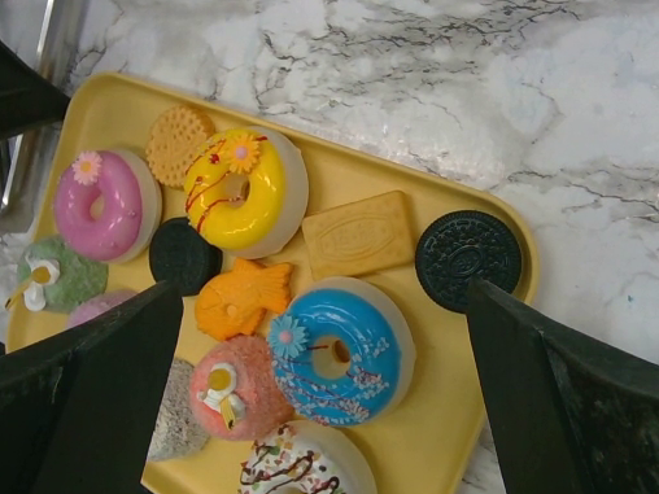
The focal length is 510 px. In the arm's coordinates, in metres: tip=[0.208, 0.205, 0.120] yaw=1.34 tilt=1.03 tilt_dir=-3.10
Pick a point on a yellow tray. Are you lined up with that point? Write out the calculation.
Yellow tray: pixel (415, 449)
Spot straight below the gripper: (421, 285)
Gap right in the image ≈ -0.005 m
Gap up in the image ≈ -0.077 m
Image right, in the arm's axes = (cos(yaw), sin(yaw)) = (cos(1.34), sin(1.34)) = (0.229, 0.973)
Image up, in the arm's axes = (-sin(yaw), cos(yaw)) = (-0.973, 0.229)
Move = gap right × image right + gap up × image up = -0.005 × (0.229, 0.973) + (-0.077) × (-0.973, 0.229) = (0.074, -0.022) m
New position = tip + move = (0.208, 0.205) + (0.074, -0.022) = (0.282, 0.183) m
Length of the move = √(0.074² + (-0.022)²) = 0.077 m
Lined up (within 0.02 m)? 0.077 ≥ 0.02, so no
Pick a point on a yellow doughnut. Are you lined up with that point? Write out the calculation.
Yellow doughnut: pixel (245, 183)
Spot straight below the gripper: (421, 285)
Gap right in the image ≈ -0.082 m
Gap up in the image ≈ 0.053 m
Image right, in the arm's axes = (cos(yaw), sin(yaw)) = (cos(1.34), sin(1.34)) = (0.229, 0.973)
Image up, in the arm's axes = (-sin(yaw), cos(yaw)) = (-0.973, 0.229)
Move = gap right × image right + gap up × image up = -0.082 × (0.229, 0.973) + 0.053 × (-0.973, 0.229) = (-0.070, -0.068) m
New position = tip + move = (0.208, 0.205) + (-0.070, -0.068) = (0.138, 0.137) m
Length of the move = √((-0.070)² + (-0.068)²) = 0.098 m
Lined up (within 0.02 m)? 0.098 ≥ 0.02, so no
